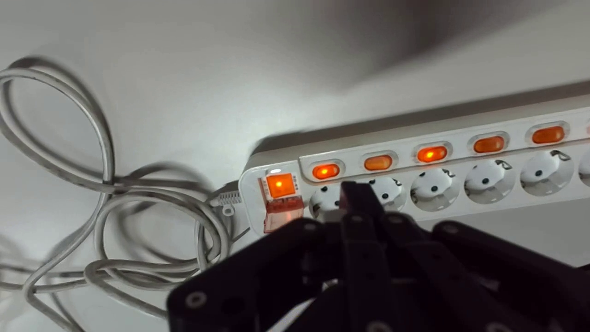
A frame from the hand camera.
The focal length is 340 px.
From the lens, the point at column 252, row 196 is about 28.4 cm away.
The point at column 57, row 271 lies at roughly 37.6 cm from the camera.
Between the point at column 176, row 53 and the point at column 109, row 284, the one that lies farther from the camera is the point at column 109, row 284.
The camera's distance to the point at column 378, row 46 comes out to 27.0 cm.
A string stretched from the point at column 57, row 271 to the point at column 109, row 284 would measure 6.3 cm.
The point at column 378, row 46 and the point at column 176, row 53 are 16.5 cm apart.
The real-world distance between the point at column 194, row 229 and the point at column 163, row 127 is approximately 11.0 cm.
